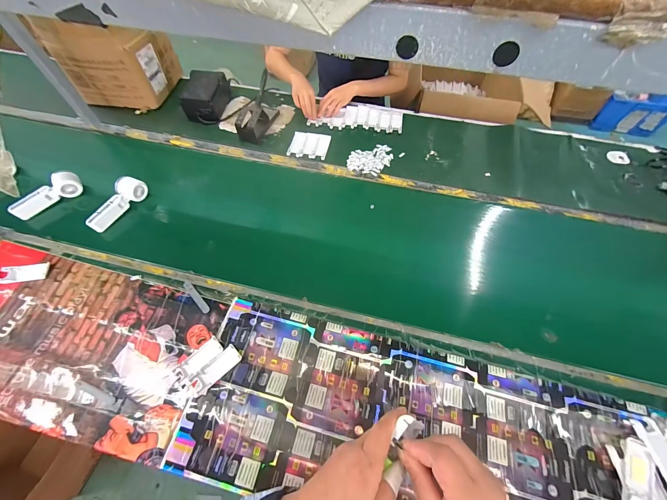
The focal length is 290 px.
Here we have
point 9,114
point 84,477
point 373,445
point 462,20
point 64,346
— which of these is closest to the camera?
point 462,20

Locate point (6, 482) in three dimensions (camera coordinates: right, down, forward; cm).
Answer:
(-116.3, 82.6, 103.1)

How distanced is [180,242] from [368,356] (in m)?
0.728

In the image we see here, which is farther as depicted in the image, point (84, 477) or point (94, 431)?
point (84, 477)

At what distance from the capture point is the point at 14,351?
602 millimetres

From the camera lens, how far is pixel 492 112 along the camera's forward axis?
100.0 centimetres

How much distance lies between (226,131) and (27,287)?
25.81 inches

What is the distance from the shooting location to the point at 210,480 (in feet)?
1.640

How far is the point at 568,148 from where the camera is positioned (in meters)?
0.882

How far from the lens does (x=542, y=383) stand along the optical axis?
0.564m

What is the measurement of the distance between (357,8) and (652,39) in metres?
0.155

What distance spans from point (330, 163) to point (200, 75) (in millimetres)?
552

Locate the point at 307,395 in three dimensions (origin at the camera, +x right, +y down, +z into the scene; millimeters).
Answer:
(-51, 281, 559)

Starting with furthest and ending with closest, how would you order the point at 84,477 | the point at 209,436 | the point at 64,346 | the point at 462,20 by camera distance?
the point at 84,477
the point at 64,346
the point at 209,436
the point at 462,20

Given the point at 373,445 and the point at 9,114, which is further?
the point at 9,114

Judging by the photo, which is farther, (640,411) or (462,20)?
(640,411)

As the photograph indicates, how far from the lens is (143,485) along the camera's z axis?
1050mm

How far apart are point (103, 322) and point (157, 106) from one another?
2.515ft

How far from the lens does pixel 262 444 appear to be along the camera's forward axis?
0.522 meters

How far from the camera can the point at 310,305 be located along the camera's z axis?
2.159 feet

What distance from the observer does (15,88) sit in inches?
31.68

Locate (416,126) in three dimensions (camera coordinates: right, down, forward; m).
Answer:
(0.273, -0.404, 0.948)

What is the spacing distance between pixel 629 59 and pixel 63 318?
936 millimetres
